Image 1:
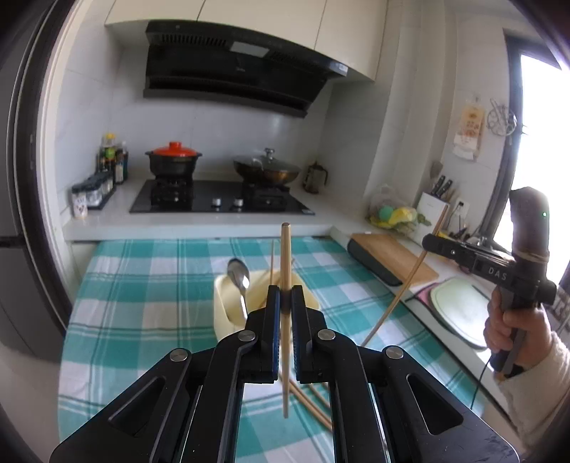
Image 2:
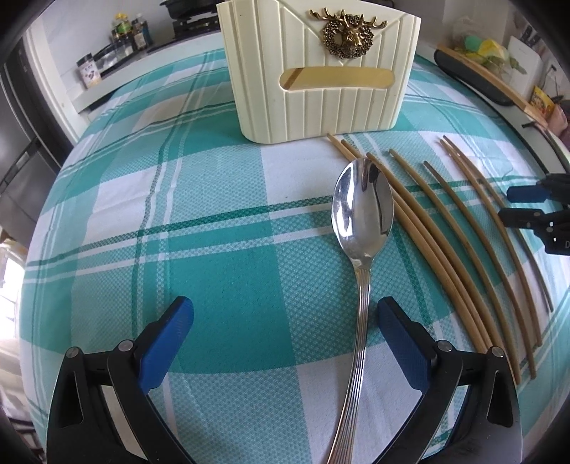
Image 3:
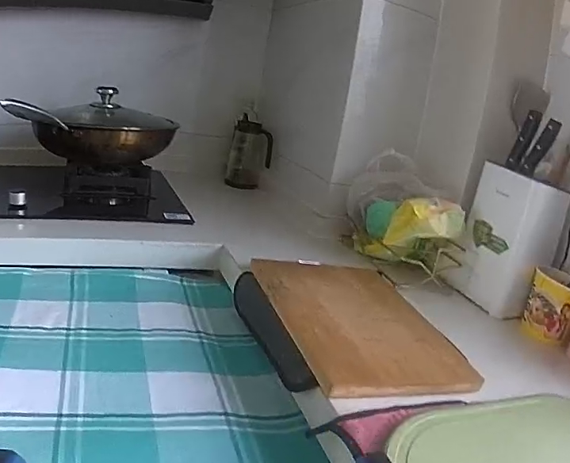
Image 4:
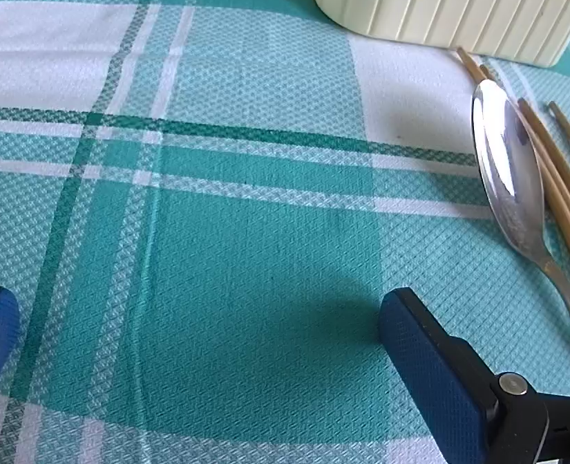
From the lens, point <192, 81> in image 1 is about 0.77m away.
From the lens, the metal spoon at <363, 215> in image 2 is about 0.13m away.
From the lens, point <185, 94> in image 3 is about 1.28m away.
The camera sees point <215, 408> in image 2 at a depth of 0.09m.
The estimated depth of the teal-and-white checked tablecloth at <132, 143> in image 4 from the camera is 0.13m.
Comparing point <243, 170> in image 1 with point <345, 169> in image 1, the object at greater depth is point <345, 169> in image 1.
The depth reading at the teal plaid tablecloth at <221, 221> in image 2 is 0.14m.
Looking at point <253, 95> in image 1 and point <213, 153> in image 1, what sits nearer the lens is point <253, 95> in image 1.
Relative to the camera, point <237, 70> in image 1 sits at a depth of 0.78m.
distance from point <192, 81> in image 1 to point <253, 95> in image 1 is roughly 0.32m
